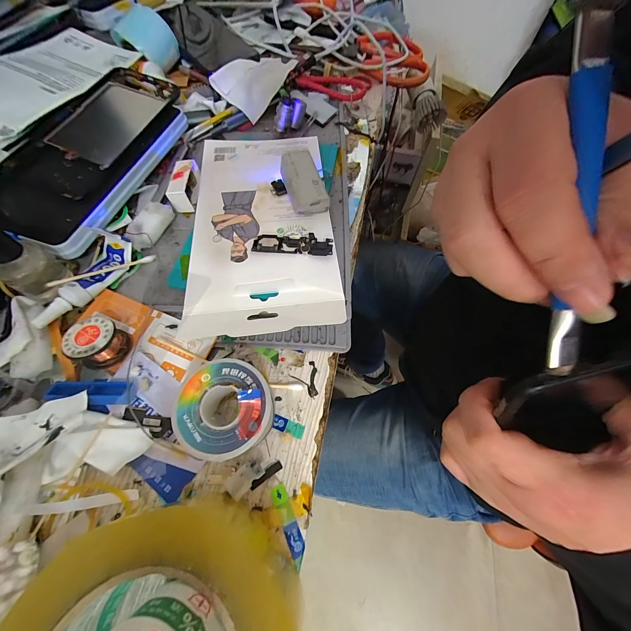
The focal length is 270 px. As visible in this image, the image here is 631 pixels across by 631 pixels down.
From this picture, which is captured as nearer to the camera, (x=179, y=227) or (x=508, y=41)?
(x=179, y=227)

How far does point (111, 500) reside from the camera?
6.20 inches

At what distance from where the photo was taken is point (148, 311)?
0.677 feet

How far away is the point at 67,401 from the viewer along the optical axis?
16.6 cm

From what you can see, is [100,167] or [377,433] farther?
[377,433]

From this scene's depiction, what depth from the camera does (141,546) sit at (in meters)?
0.12

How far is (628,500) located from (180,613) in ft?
0.67

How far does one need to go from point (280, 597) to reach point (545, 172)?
190 millimetres

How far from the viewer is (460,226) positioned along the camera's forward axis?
11.5 cm

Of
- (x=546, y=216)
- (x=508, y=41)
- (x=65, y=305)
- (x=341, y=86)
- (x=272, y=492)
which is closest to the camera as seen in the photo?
(x=546, y=216)

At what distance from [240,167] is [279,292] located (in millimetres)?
153

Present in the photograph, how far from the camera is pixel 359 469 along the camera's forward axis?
14.36 inches

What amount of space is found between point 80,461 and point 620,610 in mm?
305

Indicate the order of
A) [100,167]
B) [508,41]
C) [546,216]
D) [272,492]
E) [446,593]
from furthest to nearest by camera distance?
1. [508,41]
2. [446,593]
3. [100,167]
4. [272,492]
5. [546,216]

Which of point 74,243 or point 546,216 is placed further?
point 74,243

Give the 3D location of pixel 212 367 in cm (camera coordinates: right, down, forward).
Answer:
(-6.2, 3.1, 16.3)

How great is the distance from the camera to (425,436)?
14.31 inches

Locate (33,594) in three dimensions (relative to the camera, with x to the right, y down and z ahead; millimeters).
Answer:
(-114, 113, 110)

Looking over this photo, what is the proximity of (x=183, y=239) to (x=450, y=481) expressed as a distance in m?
0.41

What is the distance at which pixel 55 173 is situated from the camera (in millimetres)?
238

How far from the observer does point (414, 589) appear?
28.34 inches

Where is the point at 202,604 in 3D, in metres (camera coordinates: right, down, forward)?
(-0.044, 0.112, 0.106)

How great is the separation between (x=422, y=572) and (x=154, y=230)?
1.01m
